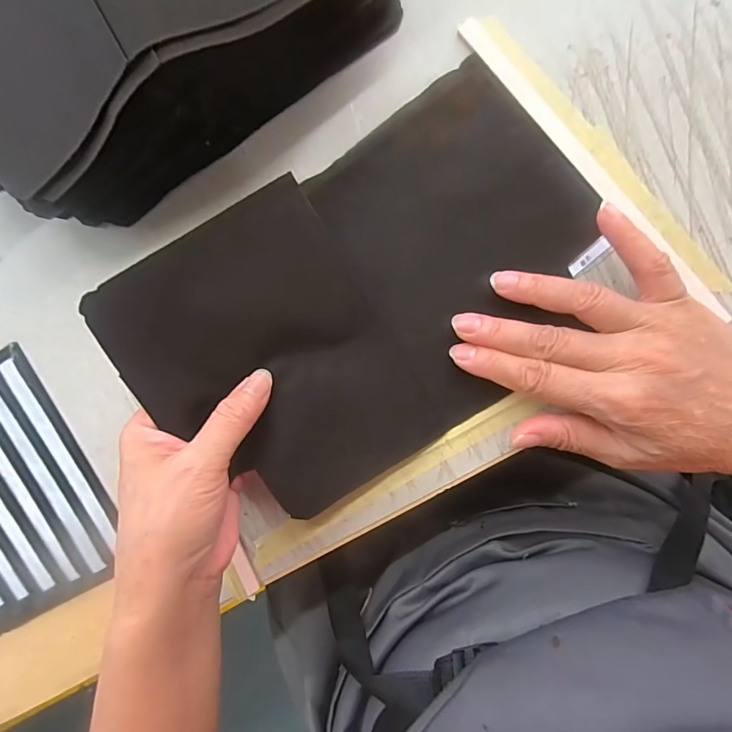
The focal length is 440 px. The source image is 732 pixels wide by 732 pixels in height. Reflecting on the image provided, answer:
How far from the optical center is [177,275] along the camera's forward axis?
0.229 m

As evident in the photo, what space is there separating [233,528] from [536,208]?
249 millimetres

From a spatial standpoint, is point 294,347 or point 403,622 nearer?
point 294,347

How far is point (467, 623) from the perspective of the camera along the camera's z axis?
0.905ft

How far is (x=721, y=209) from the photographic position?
0.798 ft

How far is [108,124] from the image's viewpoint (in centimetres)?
22.1

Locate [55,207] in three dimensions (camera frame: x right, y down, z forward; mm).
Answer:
(-173, -88, 255)

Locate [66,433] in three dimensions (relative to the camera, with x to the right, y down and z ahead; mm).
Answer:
(-205, 47, 307)

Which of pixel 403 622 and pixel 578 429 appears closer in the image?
pixel 578 429

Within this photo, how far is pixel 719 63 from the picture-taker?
0.238 m

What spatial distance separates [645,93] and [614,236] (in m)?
0.086

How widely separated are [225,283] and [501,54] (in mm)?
196

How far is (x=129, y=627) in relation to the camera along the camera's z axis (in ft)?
0.672

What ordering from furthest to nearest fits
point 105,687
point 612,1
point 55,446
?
point 55,446 > point 612,1 > point 105,687

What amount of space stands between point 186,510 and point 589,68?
312mm

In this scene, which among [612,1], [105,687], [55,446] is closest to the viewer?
[105,687]

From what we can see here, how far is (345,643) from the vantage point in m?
0.317

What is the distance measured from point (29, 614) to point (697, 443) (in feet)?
1.457

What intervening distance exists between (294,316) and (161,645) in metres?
0.179

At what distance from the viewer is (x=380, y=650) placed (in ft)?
1.023

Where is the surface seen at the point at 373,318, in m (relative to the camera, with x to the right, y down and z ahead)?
(0.004, -0.028, 0.264)

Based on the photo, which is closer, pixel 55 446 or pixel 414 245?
pixel 414 245

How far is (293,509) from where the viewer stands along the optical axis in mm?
267
